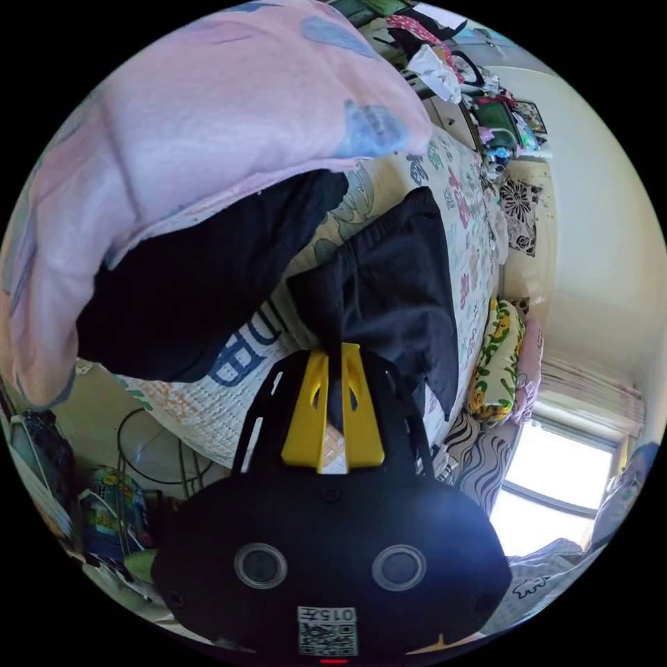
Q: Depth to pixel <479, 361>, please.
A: 1111 mm
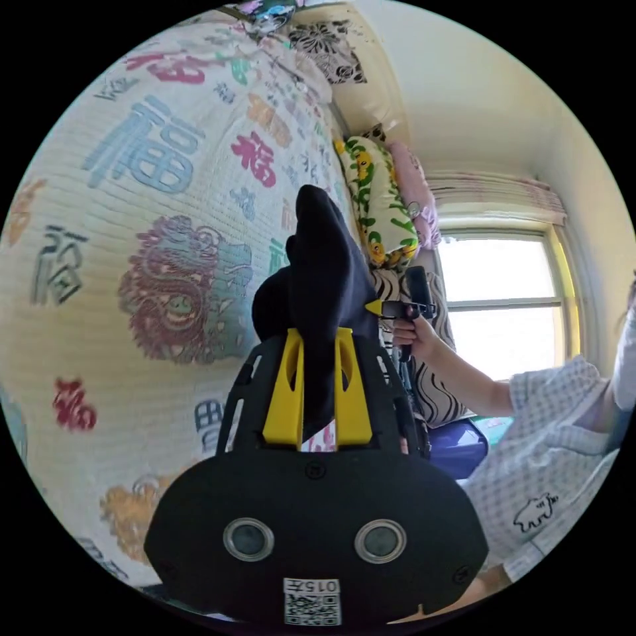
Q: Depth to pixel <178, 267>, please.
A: 154 mm
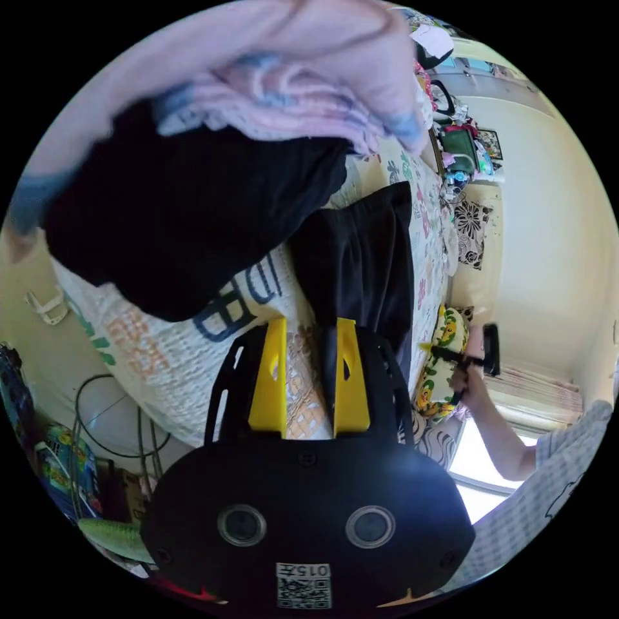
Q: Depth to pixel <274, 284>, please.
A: 153 mm
